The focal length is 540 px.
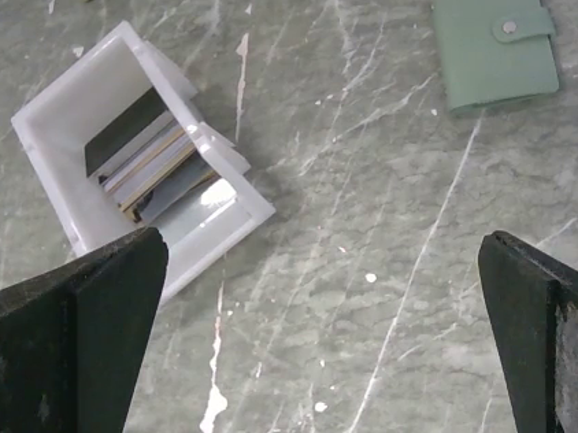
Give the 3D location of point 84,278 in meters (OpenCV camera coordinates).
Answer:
(-0.041, 0.013, 0.115)

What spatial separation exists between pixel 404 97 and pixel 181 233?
209 mm

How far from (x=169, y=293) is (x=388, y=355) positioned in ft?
0.535

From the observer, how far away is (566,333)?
0.296ft

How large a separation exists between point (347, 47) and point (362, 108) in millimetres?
57

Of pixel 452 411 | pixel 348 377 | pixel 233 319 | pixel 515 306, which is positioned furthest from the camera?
pixel 233 319

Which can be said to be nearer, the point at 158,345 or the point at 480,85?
the point at 480,85

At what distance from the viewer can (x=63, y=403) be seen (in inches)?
4.06

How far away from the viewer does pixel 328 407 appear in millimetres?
379

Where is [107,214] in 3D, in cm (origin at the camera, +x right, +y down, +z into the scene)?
(-13.7, -0.2, 42.6)

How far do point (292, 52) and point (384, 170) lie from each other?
5.24 inches

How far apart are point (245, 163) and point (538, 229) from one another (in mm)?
219

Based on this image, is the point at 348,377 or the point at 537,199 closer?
the point at 537,199

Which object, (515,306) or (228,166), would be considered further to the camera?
(228,166)

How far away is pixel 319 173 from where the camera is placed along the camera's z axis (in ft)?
1.362

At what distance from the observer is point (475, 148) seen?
1.229ft

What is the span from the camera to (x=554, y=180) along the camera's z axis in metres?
0.351

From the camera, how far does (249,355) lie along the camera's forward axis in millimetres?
407

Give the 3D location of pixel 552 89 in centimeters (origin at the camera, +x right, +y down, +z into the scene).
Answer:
(18.2, -8.7, 35.1)

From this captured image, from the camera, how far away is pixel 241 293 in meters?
0.419

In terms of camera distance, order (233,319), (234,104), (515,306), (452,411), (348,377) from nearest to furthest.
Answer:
(515,306) < (452,411) < (348,377) < (233,319) < (234,104)

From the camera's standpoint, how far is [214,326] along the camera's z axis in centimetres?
42.2

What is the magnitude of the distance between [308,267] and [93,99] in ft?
0.731
